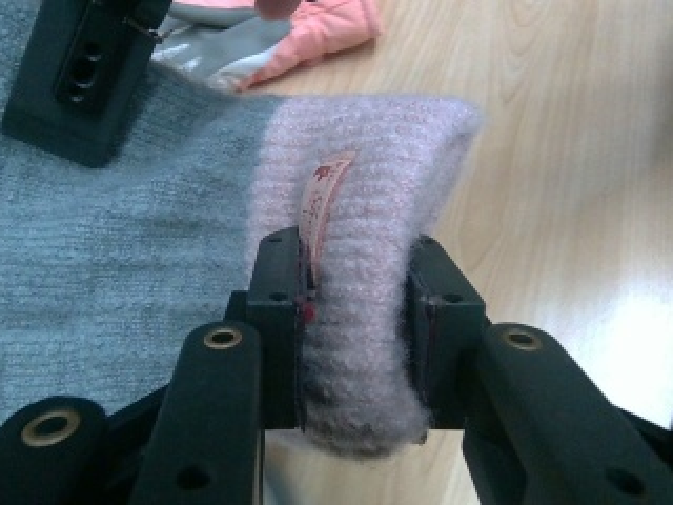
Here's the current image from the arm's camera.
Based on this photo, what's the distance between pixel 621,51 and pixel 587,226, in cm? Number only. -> 14.1
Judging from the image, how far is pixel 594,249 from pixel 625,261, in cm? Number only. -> 1.6
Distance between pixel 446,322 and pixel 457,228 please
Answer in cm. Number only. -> 20.9
